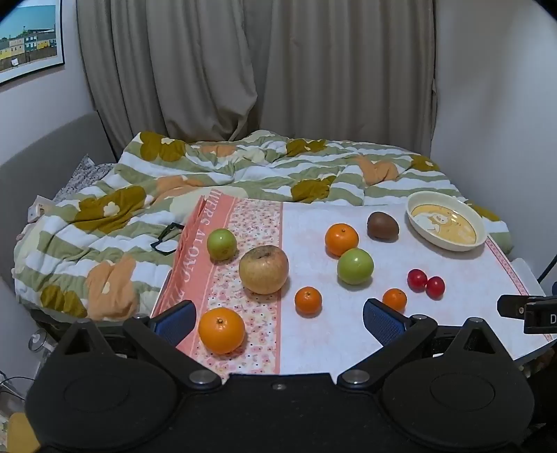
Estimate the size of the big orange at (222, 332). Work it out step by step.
Real span ≈ 6.0 cm
Edge pixels: (207, 310), (235, 350)
Span in pixels = √((235 − 207)² + (350 − 310)²) = 49 px
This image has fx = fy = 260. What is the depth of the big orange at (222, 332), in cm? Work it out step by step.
Distance from the camera = focal length × real span / span in pixels = 260 × 6.0 / 49 = 31.8 cm
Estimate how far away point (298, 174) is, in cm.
108.6
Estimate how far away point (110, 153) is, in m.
1.422
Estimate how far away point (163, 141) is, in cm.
110.4
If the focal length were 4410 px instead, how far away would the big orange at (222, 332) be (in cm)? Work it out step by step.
Distance from the camera = focal length × real span / span in pixels = 4410 × 6.0 / 49 = 540.0 cm
